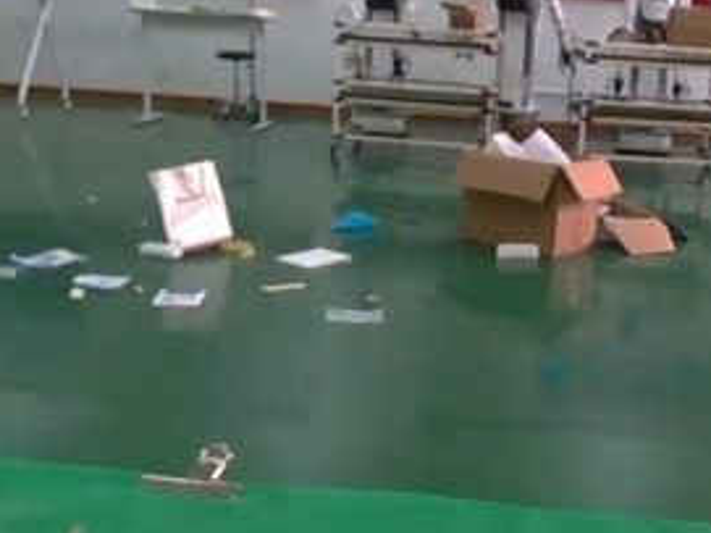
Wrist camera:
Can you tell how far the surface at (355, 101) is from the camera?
639.9cm.
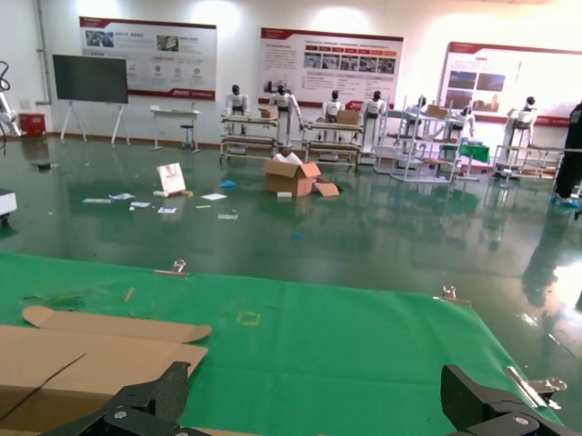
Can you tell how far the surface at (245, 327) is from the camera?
60.4cm.
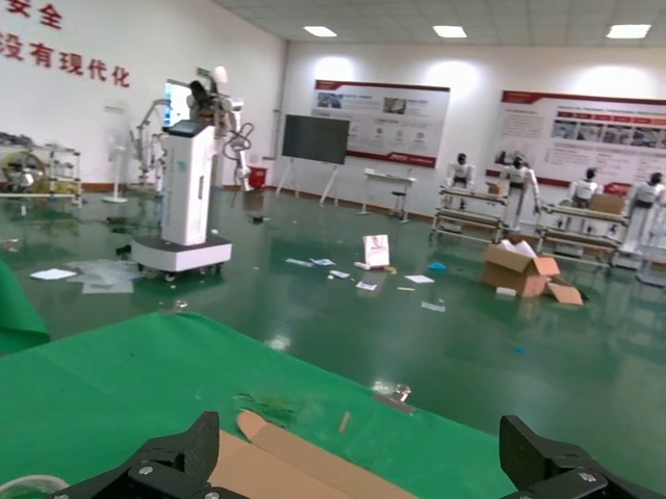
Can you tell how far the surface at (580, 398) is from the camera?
234.0cm.
